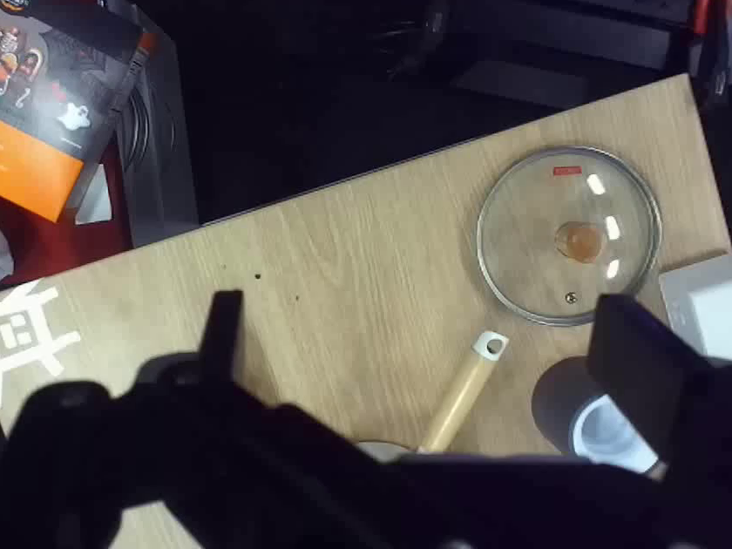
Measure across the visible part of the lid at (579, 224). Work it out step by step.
Real span: about 17.4 cm
Edge pixels: (489, 284), (644, 182)
Apparent span = sqrt((644 - 489)^2 + (284 - 182)^2) = 186 px
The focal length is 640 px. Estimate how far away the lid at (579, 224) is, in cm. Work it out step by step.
Distance = focal length * real span / apparent span = 640 * 17.4 / 186 = 59.9 cm
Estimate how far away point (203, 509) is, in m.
0.11
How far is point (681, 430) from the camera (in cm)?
10.1
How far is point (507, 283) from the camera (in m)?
0.63
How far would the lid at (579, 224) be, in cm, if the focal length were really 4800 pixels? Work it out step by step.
Distance = focal length * real span / apparent span = 4800 * 17.4 / 186 = 449.0 cm
